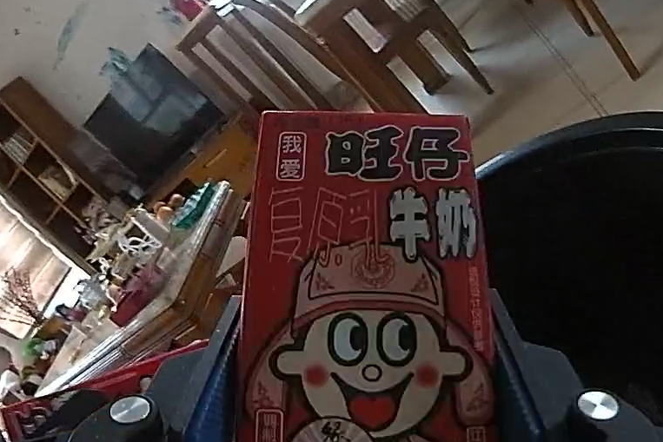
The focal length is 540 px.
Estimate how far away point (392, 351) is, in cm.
9.6
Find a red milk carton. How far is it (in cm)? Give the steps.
Position in the image: (364, 357)
Endpoints: (242, 316), (489, 316)
Span in pixels = 489 - 242 = 247 px
Real span ~ 4.8 cm
Distance = focal length * real span / span in pixels = 540 * 4.8 / 247 = 10.5 cm
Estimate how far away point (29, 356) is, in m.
2.956
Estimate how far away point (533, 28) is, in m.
2.301
